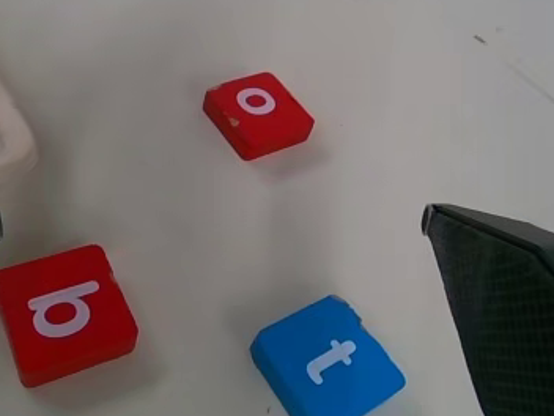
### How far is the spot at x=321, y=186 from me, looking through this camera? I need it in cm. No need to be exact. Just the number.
22

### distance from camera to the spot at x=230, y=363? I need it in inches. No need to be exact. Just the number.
7

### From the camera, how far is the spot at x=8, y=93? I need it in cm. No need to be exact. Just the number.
19

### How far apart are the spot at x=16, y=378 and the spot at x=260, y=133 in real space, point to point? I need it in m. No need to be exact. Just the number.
0.11

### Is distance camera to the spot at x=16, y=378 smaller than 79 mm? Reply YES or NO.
NO

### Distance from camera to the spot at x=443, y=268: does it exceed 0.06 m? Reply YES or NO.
YES

